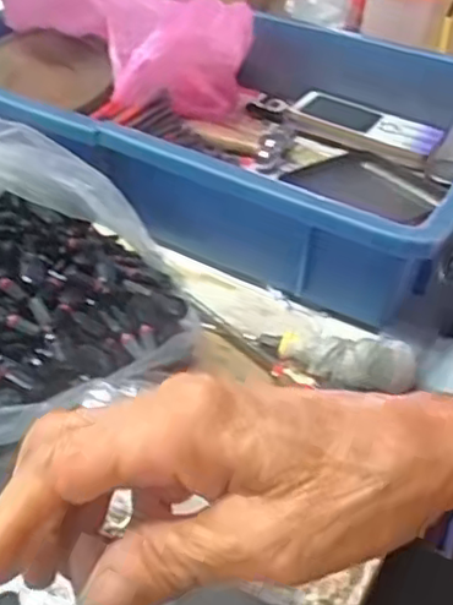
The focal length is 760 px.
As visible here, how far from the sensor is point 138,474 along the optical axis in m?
0.195

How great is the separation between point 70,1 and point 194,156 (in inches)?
7.72

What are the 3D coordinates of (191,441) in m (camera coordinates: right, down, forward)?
(-0.009, 0.035, 0.193)

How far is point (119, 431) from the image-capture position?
19.7 cm

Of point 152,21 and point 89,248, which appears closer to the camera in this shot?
point 89,248

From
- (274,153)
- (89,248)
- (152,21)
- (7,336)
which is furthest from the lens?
(274,153)

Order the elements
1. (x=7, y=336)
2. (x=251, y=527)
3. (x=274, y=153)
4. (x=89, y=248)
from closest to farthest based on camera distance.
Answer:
(x=251, y=527) < (x=7, y=336) < (x=89, y=248) < (x=274, y=153)

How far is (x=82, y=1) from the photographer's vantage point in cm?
54.5

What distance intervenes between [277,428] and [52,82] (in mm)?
460

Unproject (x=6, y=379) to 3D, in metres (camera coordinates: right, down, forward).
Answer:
(-0.107, 0.037, 0.364)

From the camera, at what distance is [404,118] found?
65.9 centimetres

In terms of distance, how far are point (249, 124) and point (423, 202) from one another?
0.586 ft

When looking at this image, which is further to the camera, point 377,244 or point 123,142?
point 123,142

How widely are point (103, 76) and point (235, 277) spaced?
7.95 inches

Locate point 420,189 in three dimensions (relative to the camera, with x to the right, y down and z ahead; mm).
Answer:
(140, -83, 566)

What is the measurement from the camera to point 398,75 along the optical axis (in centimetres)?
63.2

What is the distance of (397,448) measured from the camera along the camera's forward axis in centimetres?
19.8

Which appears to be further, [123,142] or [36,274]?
[123,142]

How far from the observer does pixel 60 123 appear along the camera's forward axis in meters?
0.478

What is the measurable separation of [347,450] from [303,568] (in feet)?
0.102

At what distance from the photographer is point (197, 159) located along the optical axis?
17.46 inches

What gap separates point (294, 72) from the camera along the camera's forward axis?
2.184 ft

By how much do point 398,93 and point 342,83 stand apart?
0.156 feet
